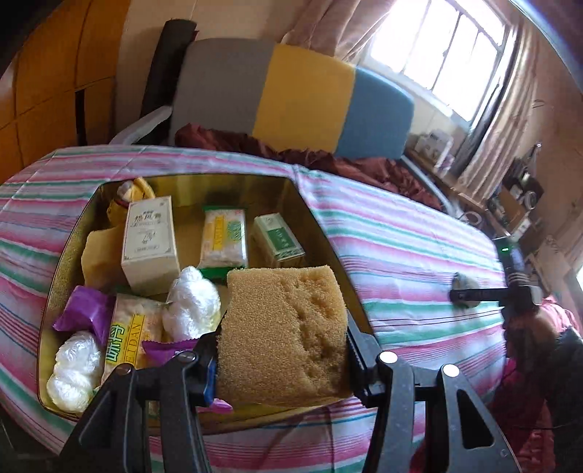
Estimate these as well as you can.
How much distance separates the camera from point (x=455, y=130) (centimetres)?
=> Its depth is about 117.1 cm.
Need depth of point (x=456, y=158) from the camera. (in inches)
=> Roughly 52.1 in.
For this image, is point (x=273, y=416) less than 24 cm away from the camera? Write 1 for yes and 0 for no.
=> 1
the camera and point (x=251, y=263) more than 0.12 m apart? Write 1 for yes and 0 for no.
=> 1
